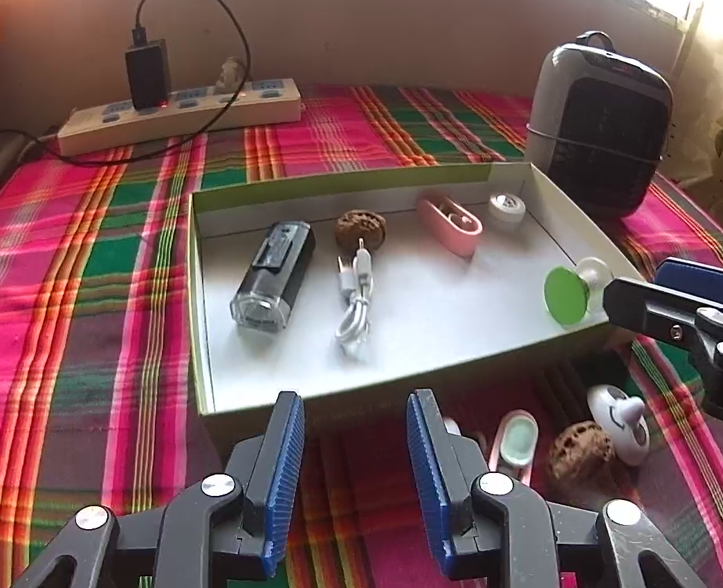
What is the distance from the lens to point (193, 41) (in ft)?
1.34

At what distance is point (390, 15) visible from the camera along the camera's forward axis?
1.452ft

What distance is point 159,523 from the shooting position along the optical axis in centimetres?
6.9

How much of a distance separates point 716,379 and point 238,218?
248 millimetres

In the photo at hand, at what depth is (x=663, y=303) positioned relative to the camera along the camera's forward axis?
12.3 cm

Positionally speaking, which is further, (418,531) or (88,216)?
(88,216)

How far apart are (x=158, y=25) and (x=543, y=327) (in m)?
0.50

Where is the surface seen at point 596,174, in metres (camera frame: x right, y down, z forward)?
(0.180, -0.092, 0.283)

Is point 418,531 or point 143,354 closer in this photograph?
point 418,531

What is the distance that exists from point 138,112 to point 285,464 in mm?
403

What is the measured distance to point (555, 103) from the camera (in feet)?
0.86

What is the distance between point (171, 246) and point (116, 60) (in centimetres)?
33.2

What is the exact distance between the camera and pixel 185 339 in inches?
7.95

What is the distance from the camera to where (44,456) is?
5.72 inches

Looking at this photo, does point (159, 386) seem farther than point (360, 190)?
No

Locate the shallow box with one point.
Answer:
[206, 308]

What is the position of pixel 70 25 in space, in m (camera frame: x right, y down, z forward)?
(-0.338, -0.315, 0.337)

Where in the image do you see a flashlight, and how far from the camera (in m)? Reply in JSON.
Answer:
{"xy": [275, 274], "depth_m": 0.206}

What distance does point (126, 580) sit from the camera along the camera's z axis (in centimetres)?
6.0
